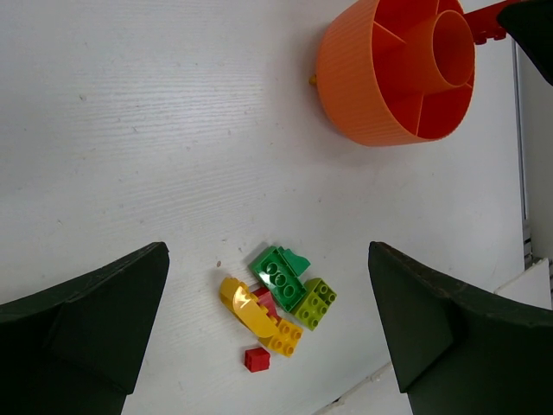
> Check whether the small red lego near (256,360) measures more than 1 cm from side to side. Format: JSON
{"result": true}
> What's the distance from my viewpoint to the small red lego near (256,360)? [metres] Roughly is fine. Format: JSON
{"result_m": 0.32}
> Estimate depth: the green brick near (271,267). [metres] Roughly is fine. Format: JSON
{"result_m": 0.33}
